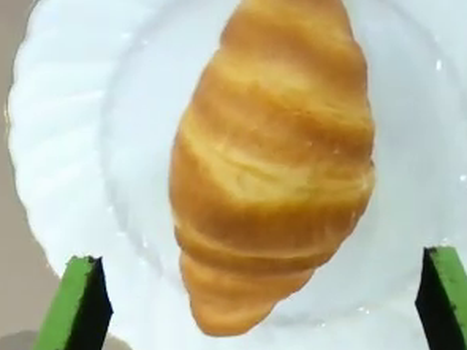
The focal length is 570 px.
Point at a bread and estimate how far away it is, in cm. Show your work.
Pixel: (273, 149)
Edges: (173, 146), (372, 146)
Size in the image = 372 - 173 = 199 px
Actual size ≈ 6.5 cm
Distance from the camera = focal length × actual size / size in the image = 570 × 6.5 / 199 = 18.6 cm
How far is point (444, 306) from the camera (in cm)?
11.3
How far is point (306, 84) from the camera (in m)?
0.171
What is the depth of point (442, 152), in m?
0.199
